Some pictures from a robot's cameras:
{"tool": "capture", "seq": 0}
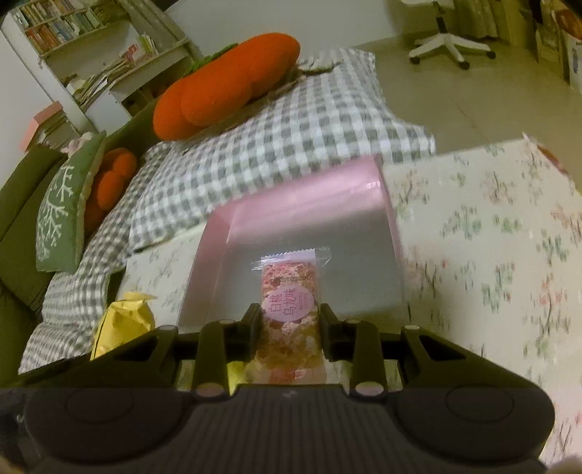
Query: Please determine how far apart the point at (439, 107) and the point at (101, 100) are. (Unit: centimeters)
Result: ~165.2 cm
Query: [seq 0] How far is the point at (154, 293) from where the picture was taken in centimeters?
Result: About 42.8 cm.
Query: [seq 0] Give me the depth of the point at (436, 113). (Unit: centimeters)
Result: Looks like 92.2 cm.
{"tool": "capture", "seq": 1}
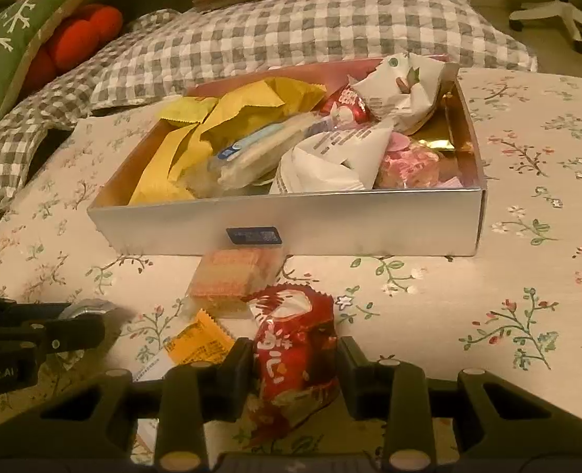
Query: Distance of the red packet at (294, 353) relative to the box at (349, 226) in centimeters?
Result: About 9.5 cm, straight-line.
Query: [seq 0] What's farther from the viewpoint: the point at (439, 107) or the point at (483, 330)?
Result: the point at (439, 107)
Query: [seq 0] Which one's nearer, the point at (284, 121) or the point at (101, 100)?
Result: The closer one is the point at (284, 121).
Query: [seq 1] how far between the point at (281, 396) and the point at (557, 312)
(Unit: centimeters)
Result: About 14.5 cm apart.
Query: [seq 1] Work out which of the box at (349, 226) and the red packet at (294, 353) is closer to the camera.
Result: Pretty sure it's the red packet.
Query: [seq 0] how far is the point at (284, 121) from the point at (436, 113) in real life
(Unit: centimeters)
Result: My estimate is 88.8 cm.
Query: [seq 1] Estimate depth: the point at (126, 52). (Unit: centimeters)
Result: I'd say 52.0 cm.
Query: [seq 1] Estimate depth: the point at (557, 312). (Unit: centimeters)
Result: The camera is 16.2 cm from the point at (557, 312).
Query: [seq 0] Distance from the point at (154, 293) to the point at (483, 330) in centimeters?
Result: Looks like 47.5 cm.
